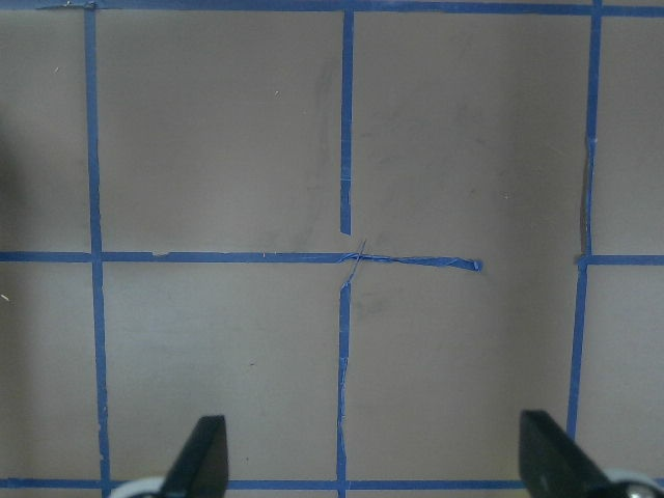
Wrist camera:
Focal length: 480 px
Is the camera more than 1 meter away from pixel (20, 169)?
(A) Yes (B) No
(B) No
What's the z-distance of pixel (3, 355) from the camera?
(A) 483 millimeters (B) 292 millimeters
(A) 483 millimeters
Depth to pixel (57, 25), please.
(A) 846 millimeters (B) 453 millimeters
(B) 453 millimeters
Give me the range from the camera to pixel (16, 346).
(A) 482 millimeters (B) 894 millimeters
(A) 482 millimeters
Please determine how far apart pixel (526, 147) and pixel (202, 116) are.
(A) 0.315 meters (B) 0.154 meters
(A) 0.315 meters
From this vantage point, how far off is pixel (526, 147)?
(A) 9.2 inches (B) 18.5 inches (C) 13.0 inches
(B) 18.5 inches
